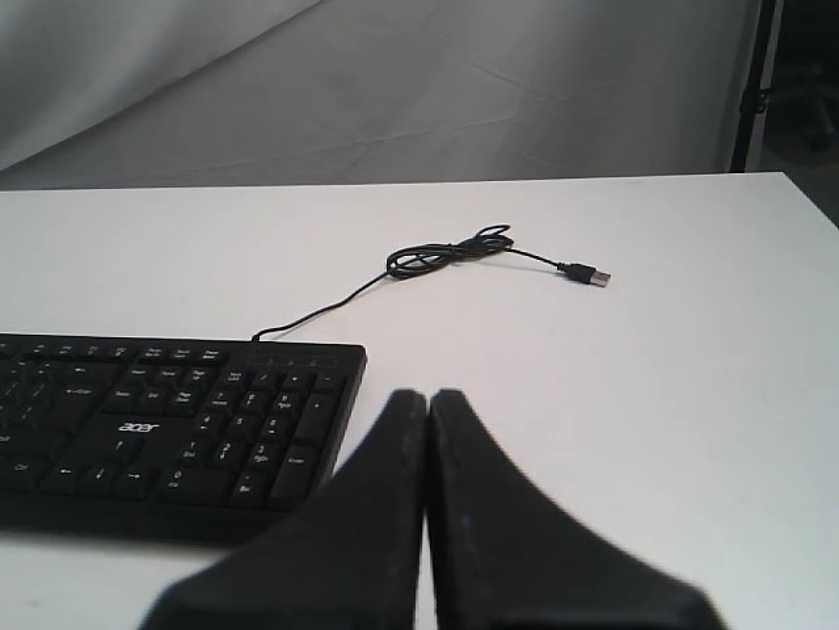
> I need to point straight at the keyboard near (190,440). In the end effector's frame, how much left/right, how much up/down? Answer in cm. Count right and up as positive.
-12.3, -12.6
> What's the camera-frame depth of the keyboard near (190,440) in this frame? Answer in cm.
35.3
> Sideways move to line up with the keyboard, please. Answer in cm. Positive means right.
-12.3
